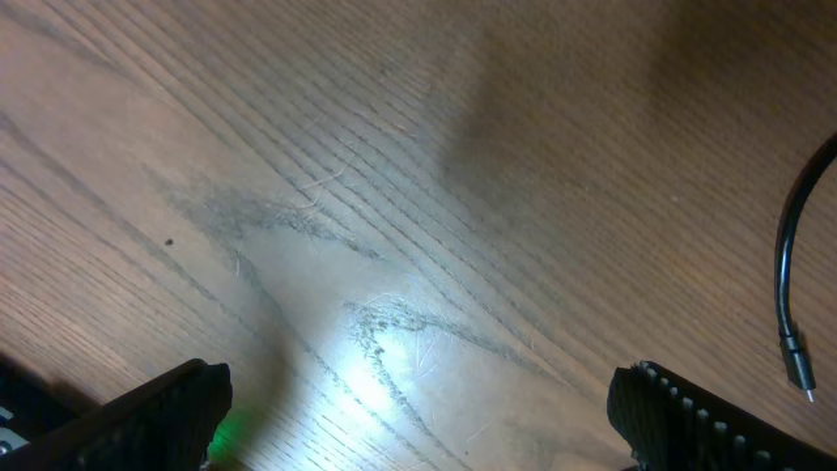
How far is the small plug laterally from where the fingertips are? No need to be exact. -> Right: 167 mm.
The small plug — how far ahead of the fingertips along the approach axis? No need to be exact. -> Approx. 75 mm.
